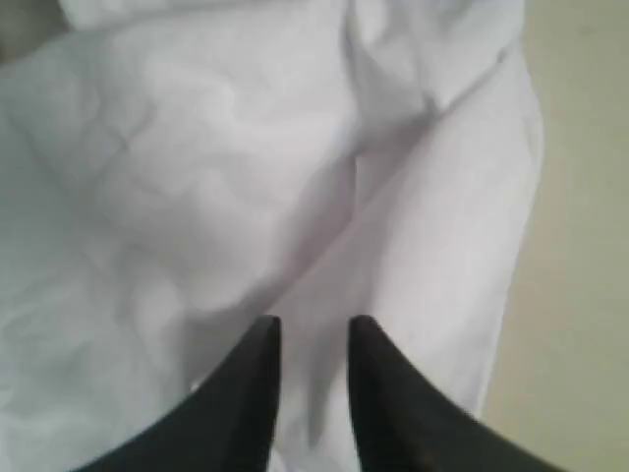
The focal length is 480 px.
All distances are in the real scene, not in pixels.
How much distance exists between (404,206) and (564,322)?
0.272 feet

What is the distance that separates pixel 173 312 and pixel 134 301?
25mm

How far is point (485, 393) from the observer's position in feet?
0.600

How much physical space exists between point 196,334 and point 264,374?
0.138m

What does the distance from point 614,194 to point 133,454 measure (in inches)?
7.49

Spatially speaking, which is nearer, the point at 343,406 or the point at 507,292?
the point at 343,406

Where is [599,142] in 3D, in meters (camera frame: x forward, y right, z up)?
(0.194, 0.113, 0.030)

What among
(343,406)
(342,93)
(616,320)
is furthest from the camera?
(342,93)

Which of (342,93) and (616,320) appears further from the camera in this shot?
(342,93)

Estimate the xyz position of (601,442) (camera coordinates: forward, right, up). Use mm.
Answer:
(169, 100, -78)

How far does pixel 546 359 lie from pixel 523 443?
0.031 metres

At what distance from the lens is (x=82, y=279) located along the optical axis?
0.250m

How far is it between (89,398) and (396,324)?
0.562ft

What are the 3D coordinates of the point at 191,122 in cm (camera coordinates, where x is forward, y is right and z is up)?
(19.7, -4.9, 3.9)

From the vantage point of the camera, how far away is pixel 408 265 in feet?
0.487

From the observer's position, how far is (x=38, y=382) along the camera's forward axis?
249 mm

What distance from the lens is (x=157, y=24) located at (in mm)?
204

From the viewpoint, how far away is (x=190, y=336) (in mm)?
219

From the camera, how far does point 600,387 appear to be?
0.570ft

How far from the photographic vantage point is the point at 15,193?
255mm

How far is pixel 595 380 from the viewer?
0.175 meters

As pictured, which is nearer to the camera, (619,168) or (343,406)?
(343,406)

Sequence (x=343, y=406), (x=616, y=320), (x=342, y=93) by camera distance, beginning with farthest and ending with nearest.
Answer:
1. (x=342, y=93)
2. (x=616, y=320)
3. (x=343, y=406)
